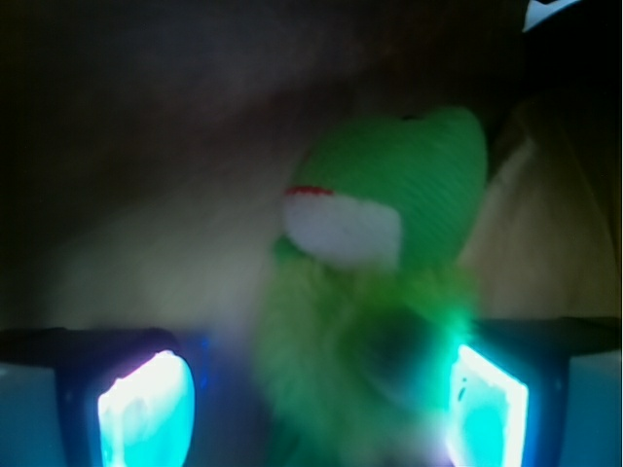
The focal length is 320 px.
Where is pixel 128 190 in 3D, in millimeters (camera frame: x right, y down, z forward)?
(-36, -10, 68)

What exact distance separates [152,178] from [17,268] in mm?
35

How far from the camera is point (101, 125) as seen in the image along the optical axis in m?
0.07

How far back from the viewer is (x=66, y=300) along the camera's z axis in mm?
68

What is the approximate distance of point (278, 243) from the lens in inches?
2.97

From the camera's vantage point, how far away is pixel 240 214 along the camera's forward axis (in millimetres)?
75

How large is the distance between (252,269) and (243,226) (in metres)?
0.01

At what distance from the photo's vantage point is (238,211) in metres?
0.07

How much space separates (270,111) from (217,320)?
0.162 feet

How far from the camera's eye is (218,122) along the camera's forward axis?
0.07 m

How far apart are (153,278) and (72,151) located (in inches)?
1.25

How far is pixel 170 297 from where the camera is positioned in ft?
0.23

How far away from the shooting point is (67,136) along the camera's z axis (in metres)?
0.06

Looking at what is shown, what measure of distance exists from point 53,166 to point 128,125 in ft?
0.06

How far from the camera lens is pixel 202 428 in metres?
0.07

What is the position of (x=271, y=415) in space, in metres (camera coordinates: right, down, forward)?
(-0.006, 0.042, 0.075)

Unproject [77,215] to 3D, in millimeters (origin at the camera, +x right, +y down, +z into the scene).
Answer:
(-47, -5, 67)
